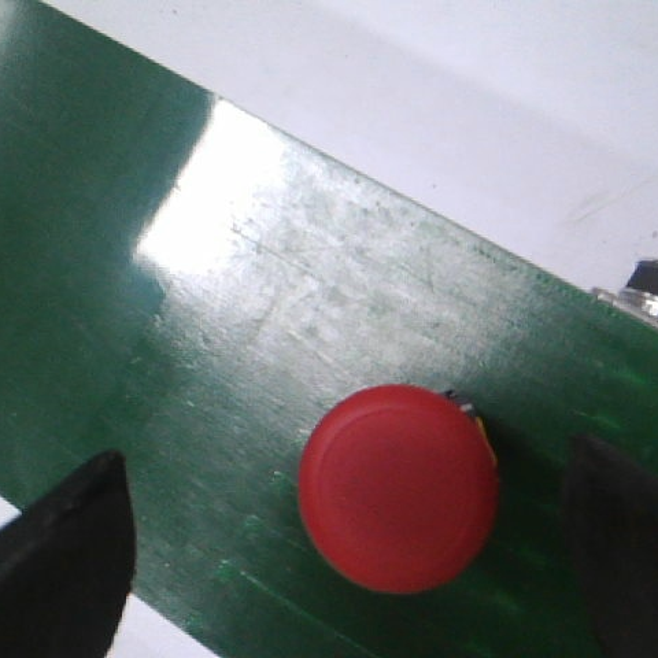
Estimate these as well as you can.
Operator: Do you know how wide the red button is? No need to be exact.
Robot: 4 centimeters
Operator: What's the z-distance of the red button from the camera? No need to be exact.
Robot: 13 centimeters
